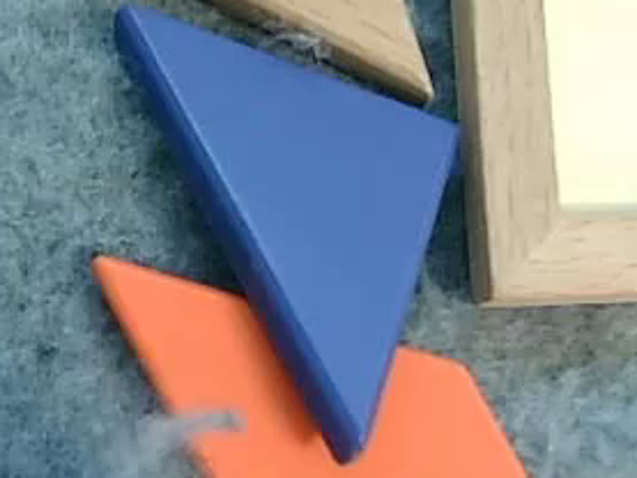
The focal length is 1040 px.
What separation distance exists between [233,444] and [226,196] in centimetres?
3.0

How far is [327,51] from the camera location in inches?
5.44

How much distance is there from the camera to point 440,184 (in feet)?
0.44

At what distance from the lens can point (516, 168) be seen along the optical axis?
137 mm

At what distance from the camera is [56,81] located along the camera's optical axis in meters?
0.14

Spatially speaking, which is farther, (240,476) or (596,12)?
(596,12)

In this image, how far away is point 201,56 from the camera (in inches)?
5.24

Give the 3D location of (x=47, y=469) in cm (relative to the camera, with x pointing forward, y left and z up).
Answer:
(12.9, 3.5, -3.0)

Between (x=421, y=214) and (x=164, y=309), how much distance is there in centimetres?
3.3

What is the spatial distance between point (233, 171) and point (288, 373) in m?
0.03

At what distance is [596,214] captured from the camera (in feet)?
0.45

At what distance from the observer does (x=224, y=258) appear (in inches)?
5.45

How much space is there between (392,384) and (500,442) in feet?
0.05

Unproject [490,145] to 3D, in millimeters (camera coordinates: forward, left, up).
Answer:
(137, -21, 11)

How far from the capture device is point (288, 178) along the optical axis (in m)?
0.13

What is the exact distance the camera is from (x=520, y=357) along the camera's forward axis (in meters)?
0.14

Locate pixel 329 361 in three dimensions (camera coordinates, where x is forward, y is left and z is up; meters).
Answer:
(0.120, -0.001, -0.014)

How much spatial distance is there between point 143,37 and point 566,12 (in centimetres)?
5.6

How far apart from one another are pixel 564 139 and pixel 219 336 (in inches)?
2.07
